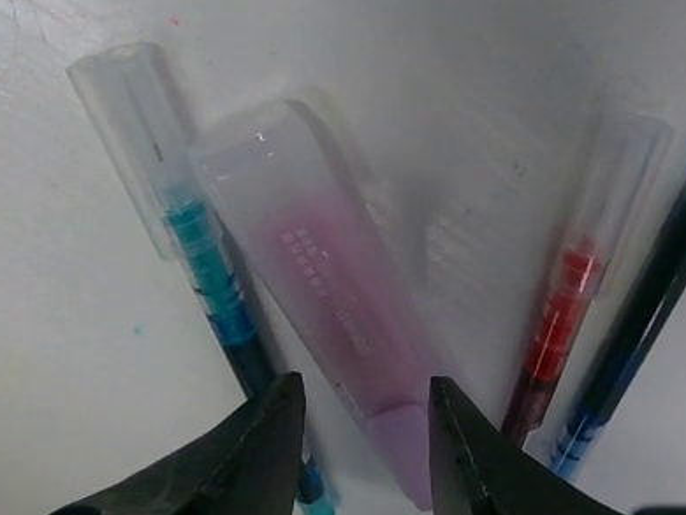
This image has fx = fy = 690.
### How far from the camera would you say the teal-blue pen seen at (x=226, y=326) is?
1: 15.4cm
2: 26.2cm
3: 44.4cm
1: 15.4cm

### what is distance of the dark blue pen seen at (x=648, y=299) to the camera
1: 15.2cm
2: 10.0cm
1: 15.2cm

### The teal-blue pen seen at (x=226, y=326) from the purple marker seen at (x=331, y=299), distance?
1: 2.5cm
2: 1.2cm
1: 2.5cm

### Report the point-to-point distance between the dark blue pen seen at (x=648, y=299) and the red pen seen at (x=565, y=317).
1: 4.1cm
2: 19.4cm
3: 9.0cm
4: 1.9cm
4: 1.9cm

### How far into the scene is the red pen seen at (x=565, y=317), counting from the camera?
1: 15.4cm
2: 31.1cm
1: 15.4cm

